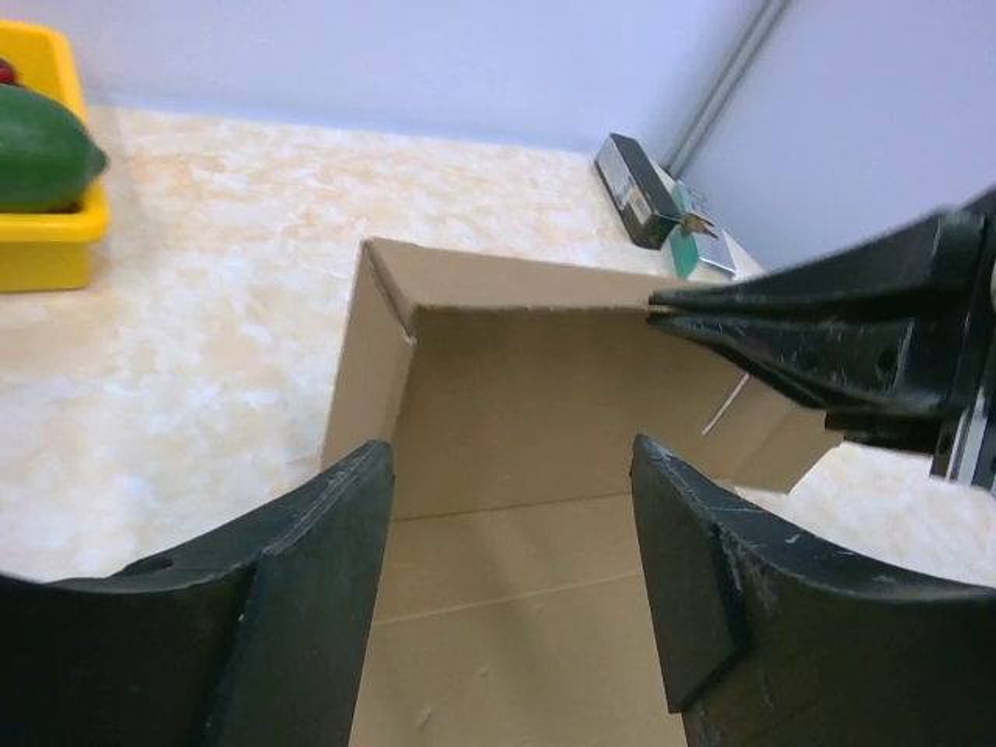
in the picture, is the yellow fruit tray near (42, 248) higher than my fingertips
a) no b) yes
b) yes

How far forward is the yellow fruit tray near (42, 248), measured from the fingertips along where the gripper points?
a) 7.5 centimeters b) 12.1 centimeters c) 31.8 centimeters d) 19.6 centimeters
d) 19.6 centimeters

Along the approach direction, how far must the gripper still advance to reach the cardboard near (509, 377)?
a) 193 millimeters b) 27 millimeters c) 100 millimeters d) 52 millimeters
c) 100 millimeters

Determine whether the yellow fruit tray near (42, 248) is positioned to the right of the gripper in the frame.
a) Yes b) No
b) No

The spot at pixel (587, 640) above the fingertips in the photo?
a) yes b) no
b) no

